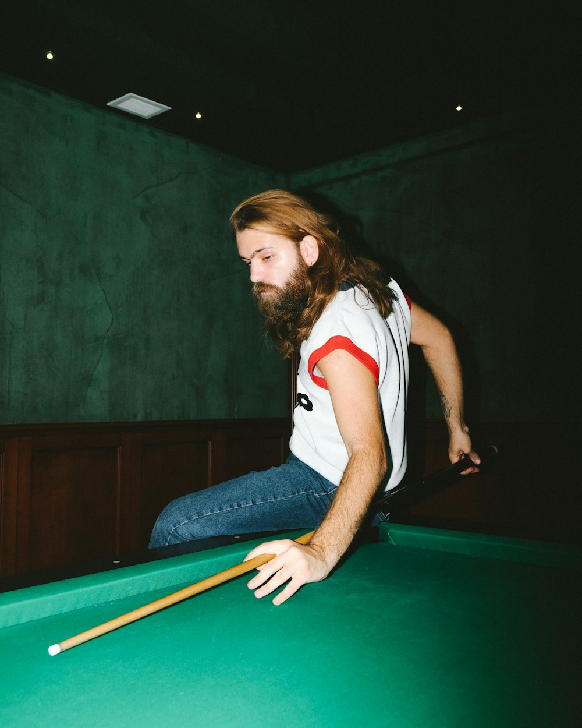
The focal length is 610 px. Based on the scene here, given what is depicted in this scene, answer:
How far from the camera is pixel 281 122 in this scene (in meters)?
4.09

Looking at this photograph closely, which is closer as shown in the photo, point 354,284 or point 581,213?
point 354,284

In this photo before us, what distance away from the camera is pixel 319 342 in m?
1.70

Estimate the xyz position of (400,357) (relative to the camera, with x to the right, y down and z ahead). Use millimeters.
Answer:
(360, -20, 1997)

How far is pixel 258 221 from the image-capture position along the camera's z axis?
201cm

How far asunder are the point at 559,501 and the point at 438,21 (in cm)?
267

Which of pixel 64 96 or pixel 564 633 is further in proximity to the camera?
pixel 64 96

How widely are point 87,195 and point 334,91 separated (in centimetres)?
168

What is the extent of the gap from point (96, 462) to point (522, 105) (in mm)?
3387

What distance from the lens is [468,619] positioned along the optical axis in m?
1.10

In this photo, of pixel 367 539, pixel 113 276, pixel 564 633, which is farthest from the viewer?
pixel 113 276

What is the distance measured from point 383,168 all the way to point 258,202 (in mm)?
2692

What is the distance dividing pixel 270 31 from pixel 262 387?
2525 millimetres

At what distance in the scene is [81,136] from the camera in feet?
12.3

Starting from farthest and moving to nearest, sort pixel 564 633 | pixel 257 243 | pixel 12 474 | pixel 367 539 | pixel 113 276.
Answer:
pixel 113 276 → pixel 12 474 → pixel 257 243 → pixel 367 539 → pixel 564 633

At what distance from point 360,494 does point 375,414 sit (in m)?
0.21

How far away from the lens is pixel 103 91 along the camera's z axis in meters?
3.62

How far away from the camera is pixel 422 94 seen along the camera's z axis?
3.70m

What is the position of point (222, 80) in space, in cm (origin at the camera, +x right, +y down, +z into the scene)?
(-41, -168, 361)

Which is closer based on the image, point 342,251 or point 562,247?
point 342,251

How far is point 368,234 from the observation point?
4.51 meters

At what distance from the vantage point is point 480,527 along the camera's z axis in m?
1.68

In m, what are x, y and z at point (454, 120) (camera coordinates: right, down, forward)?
(1.08, -1.61, 4.02)
